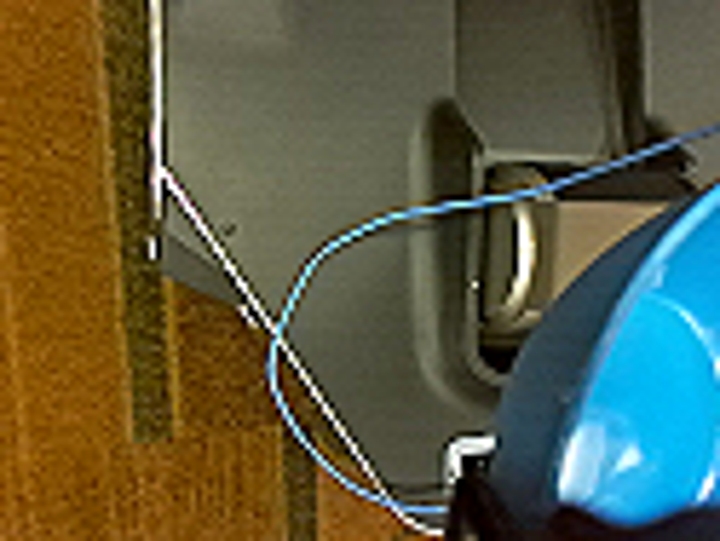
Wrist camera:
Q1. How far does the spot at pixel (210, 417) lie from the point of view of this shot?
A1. 707 mm

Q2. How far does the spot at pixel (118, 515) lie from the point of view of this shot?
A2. 695 mm

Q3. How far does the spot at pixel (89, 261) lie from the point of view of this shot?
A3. 651 mm

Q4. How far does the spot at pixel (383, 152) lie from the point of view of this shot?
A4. 394 mm

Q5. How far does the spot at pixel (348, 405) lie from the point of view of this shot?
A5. 374 mm

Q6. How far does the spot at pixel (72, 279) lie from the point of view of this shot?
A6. 648 mm

